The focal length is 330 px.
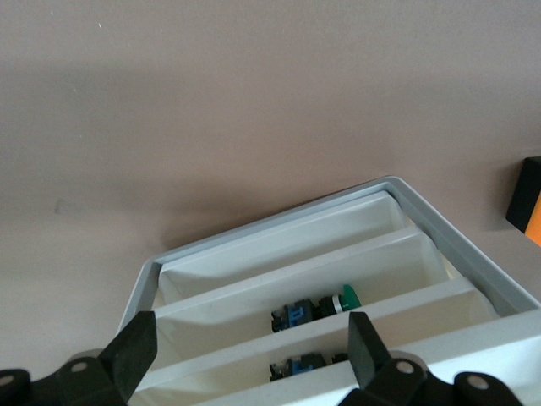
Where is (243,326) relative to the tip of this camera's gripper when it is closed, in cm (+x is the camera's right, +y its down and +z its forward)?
(-1.7, 4.8, 13.9)

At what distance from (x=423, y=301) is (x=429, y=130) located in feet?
0.59

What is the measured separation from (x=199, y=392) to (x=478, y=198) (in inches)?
13.14

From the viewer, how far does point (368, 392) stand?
87 millimetres

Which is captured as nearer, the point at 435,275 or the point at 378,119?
the point at 435,275

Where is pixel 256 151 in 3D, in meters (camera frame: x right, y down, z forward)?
(-0.016, -0.053, 0.317)

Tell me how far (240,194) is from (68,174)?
0.17 meters

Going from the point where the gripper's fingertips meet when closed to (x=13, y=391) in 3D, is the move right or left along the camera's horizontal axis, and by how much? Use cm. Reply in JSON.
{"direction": "left", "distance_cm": 6.5}

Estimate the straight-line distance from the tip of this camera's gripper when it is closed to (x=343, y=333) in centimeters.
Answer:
8.0

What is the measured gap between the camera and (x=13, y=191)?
32.5cm

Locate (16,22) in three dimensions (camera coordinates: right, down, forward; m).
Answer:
(-0.201, -0.144, 0.256)

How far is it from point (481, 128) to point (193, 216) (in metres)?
0.30

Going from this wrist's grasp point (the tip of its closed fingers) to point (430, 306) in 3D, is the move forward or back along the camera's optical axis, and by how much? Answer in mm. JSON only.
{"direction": "forward", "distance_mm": 45}

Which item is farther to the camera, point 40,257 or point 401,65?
point 40,257

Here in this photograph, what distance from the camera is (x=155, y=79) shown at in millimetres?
280

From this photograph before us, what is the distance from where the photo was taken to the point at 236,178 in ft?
1.08

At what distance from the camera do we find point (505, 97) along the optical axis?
30.3 centimetres

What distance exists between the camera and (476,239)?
1.256ft

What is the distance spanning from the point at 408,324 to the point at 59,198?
1.112ft

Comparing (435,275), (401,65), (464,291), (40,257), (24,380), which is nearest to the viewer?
(24,380)

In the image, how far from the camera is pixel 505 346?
0.548 ft

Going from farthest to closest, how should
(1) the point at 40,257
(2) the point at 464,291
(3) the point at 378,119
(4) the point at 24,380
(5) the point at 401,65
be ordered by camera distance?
(1) the point at 40,257 > (3) the point at 378,119 > (5) the point at 401,65 > (2) the point at 464,291 > (4) the point at 24,380

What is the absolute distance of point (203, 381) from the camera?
229 mm

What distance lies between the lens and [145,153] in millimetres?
312

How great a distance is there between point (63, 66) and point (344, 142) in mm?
255

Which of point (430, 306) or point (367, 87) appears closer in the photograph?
point (430, 306)

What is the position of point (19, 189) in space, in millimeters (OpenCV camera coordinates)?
(-253, -17, 324)
